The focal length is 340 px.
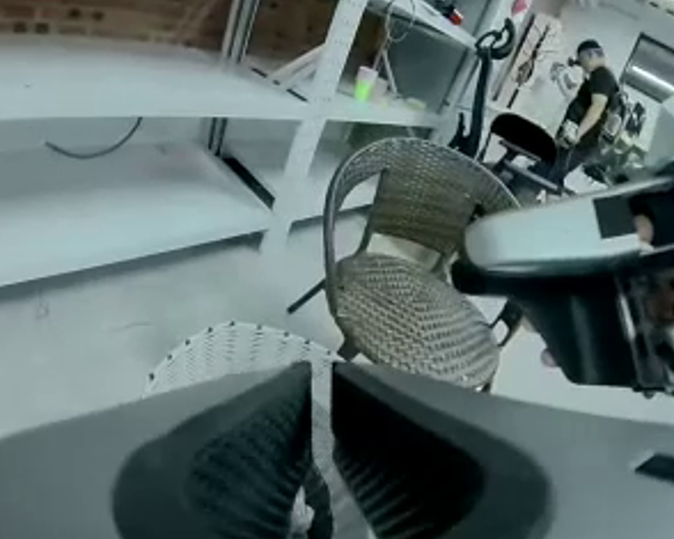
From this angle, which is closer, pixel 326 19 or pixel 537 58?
pixel 326 19

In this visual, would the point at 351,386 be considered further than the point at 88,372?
No

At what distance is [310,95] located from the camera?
0.942m

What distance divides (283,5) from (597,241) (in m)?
1.654

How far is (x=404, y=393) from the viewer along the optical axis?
0.093 metres

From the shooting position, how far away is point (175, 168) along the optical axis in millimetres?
1196

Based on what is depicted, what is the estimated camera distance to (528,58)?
3123mm

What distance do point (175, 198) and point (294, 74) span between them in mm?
582

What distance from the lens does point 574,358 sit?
179mm

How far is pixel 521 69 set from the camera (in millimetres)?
3198

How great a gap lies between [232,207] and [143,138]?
1.718 feet

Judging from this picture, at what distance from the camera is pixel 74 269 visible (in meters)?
0.780

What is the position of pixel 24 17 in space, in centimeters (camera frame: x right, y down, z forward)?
(-99.2, -73.9, 65.2)

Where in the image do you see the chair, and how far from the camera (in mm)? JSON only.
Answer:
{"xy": [418, 271], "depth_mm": 935}

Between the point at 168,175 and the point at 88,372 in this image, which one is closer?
the point at 88,372

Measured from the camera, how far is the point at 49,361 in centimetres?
71.4

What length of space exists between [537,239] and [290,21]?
1.678 metres

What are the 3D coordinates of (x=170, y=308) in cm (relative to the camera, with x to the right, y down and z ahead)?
(-49.0, 13.0, 98.3)
